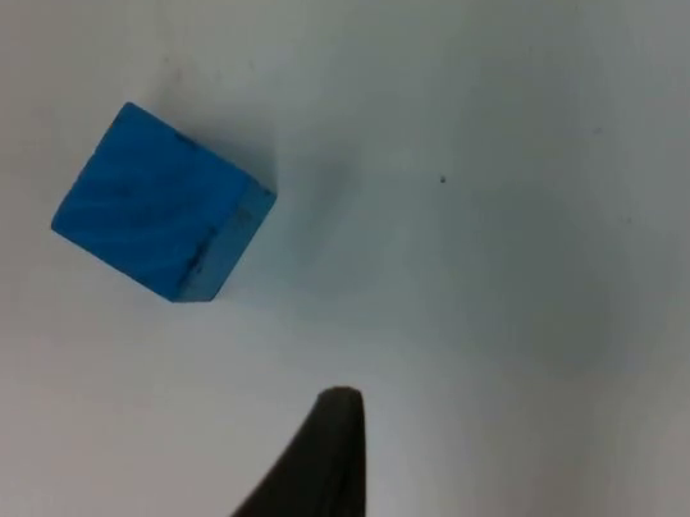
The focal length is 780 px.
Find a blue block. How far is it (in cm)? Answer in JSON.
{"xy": [164, 210], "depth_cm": 25.7}
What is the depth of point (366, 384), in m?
0.30
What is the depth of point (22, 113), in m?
0.31
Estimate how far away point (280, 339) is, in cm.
30.2
